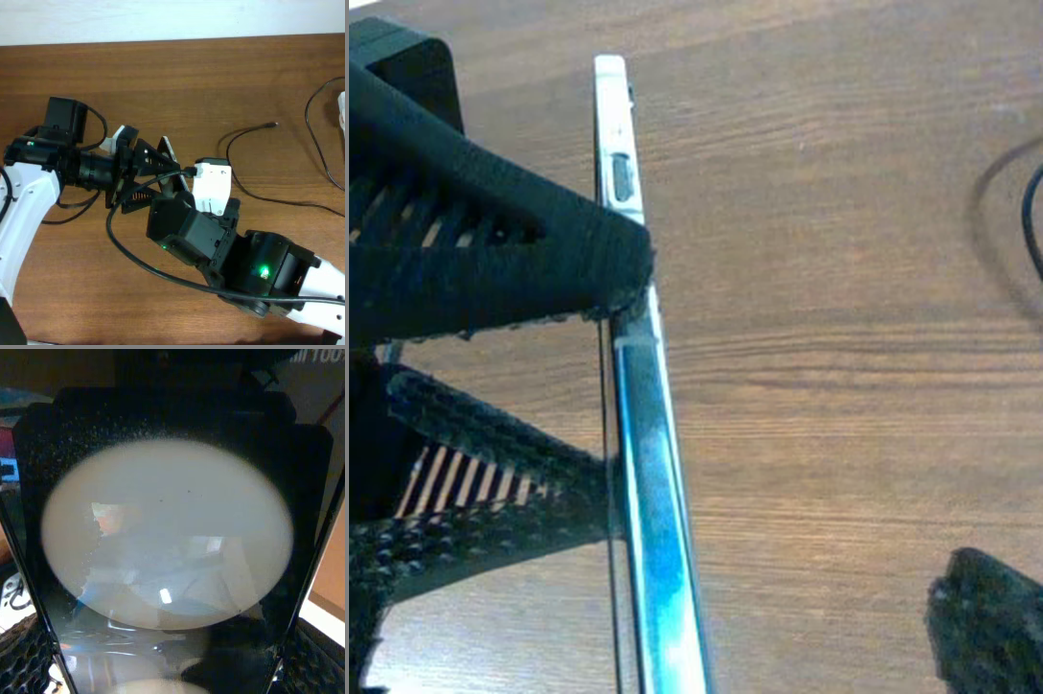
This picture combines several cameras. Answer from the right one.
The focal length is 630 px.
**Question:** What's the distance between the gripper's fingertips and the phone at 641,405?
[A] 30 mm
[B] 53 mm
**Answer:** [A] 30 mm

